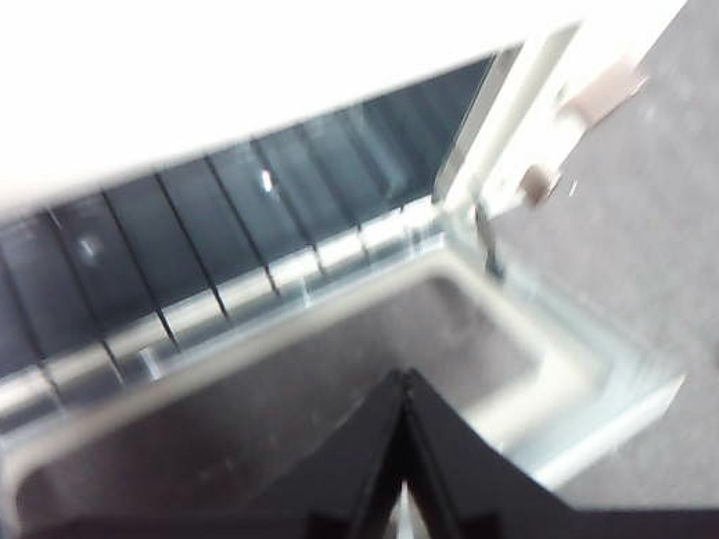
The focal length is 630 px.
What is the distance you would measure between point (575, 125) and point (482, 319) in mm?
134

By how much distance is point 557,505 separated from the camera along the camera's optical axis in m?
0.077

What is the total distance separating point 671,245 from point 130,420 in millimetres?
362

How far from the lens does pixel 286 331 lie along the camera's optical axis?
1.215ft

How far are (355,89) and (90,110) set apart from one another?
72 millimetres

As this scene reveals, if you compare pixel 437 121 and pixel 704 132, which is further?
pixel 704 132

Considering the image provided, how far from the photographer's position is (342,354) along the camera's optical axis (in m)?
0.369

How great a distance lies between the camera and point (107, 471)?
330 mm

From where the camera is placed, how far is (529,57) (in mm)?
245

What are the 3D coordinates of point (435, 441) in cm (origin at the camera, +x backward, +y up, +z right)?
(-9.6, -2.6, 1.2)

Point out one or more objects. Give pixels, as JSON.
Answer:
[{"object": "wire rack", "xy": [157, 291]}]

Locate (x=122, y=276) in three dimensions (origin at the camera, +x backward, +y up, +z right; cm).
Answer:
(-32.7, -0.3, -11.9)

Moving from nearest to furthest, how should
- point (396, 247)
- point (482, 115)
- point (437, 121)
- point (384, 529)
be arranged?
1. point (384, 529)
2. point (482, 115)
3. point (437, 121)
4. point (396, 247)

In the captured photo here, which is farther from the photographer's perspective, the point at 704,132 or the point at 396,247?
the point at 704,132

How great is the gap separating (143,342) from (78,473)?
7.8 cm

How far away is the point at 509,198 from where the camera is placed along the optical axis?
36.4 centimetres

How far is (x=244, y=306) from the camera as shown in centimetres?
32.9

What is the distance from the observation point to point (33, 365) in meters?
0.304
